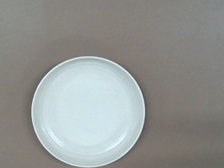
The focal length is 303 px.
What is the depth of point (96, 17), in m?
0.520
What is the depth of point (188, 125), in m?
0.560
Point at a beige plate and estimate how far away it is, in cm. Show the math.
Location: (88, 111)
Endpoints: (31, 112), (145, 112)
Size in the image = 145 - 31 = 114 px
Actual size ≈ 20.1 cm
Depth = focal length * actual size / size in the image = 303 * 20.1 / 114 = 53.4 cm
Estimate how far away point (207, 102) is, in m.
0.551
